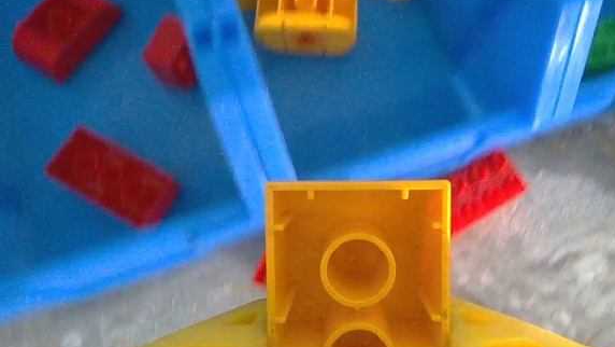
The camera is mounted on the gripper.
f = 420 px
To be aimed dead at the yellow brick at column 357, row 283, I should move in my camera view up.
